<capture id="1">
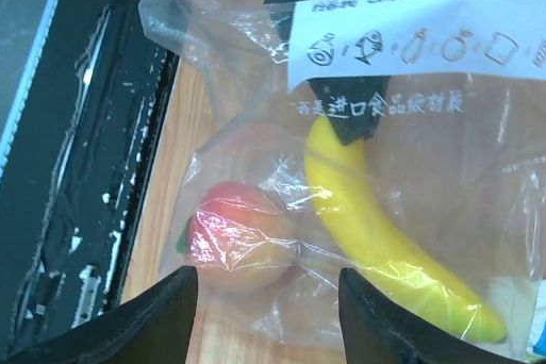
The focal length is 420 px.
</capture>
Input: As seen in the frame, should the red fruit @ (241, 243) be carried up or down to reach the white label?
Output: Up
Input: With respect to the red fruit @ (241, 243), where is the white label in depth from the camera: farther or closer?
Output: Closer
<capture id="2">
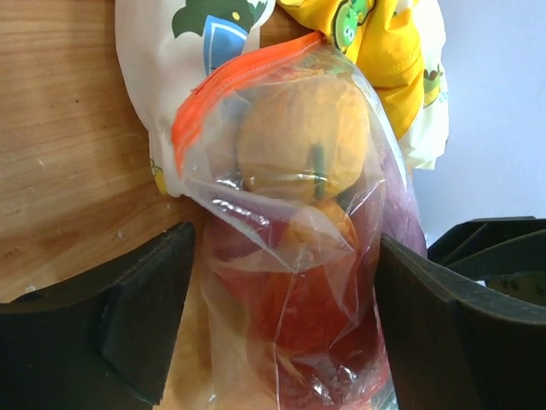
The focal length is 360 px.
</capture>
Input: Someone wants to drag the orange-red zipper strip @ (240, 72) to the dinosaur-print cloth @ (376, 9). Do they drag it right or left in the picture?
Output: Right
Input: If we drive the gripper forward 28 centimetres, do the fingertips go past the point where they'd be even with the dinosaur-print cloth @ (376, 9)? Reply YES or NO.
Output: YES
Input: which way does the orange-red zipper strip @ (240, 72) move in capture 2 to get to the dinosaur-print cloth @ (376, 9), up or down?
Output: Up
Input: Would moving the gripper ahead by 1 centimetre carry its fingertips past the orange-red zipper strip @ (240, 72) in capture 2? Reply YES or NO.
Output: NO
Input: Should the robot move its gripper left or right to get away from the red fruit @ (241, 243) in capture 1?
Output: Right
